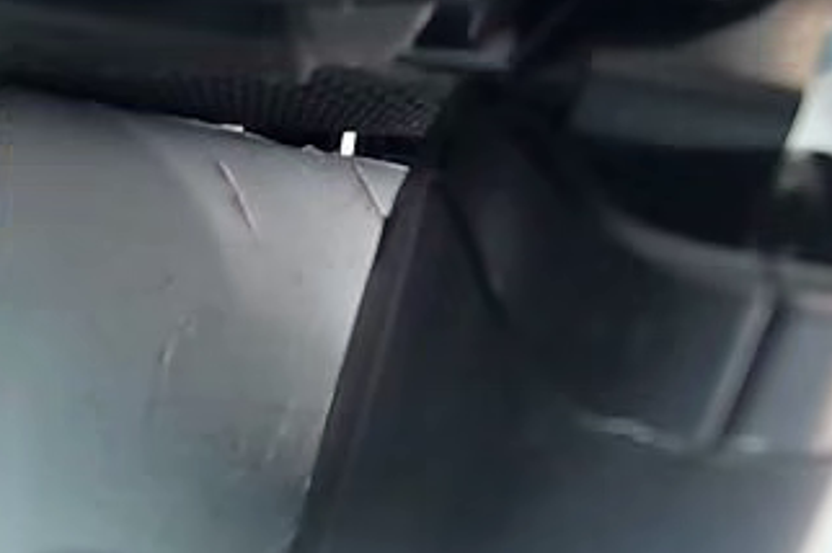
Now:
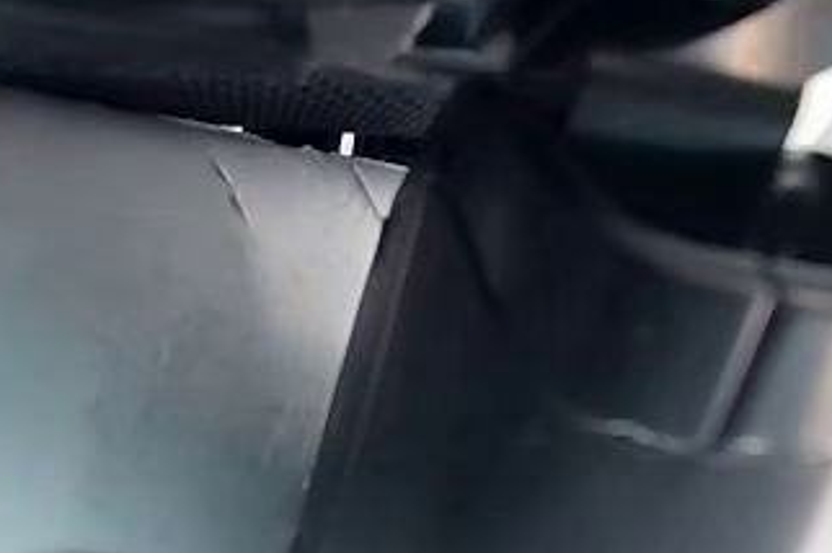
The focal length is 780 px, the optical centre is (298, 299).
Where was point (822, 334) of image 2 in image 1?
on the gripper
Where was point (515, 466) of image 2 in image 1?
on the gripper
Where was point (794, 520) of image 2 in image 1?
on the gripper
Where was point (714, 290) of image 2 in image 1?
on the gripper
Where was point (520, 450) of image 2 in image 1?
on the gripper
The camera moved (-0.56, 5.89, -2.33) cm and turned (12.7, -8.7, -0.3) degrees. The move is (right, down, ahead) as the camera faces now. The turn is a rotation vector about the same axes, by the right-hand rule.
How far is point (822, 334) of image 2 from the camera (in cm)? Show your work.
Match in image 1: it moves with the camera, so can't triangulate
Depth by eye ≈ 5.8 cm
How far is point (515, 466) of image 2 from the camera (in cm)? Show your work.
Match in image 1: it moves with the camera, so can't triangulate
Depth by eye ≈ 6.5 cm
